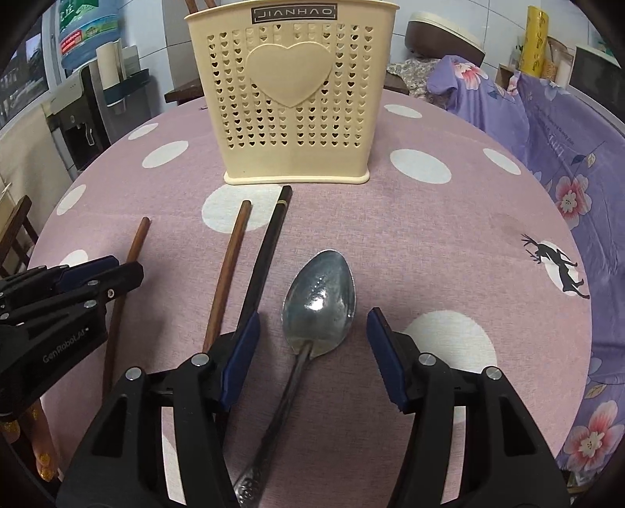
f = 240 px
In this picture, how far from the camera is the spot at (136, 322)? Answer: It's about 12.1 centimetres away.
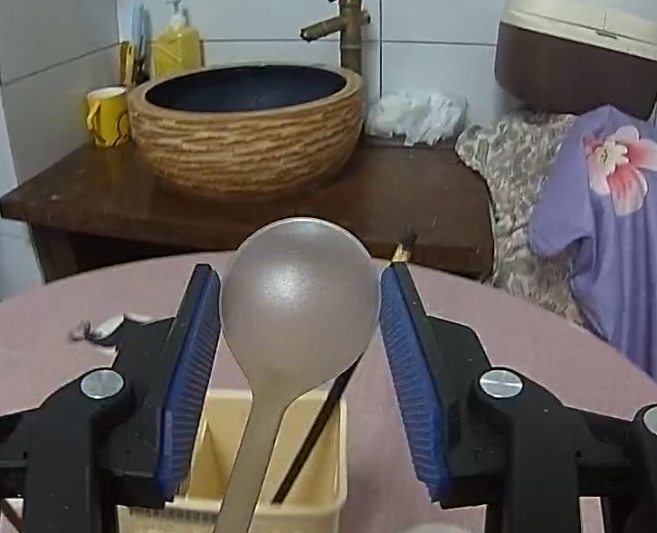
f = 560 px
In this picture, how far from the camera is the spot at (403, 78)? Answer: It's about 106.5 centimetres away.
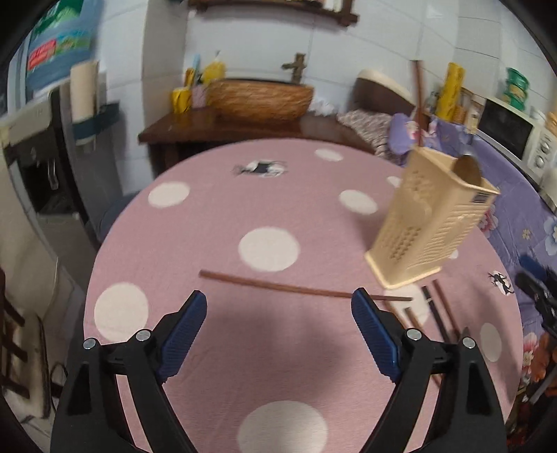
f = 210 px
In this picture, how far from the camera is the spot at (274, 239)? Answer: It's about 26.6 centimetres away.
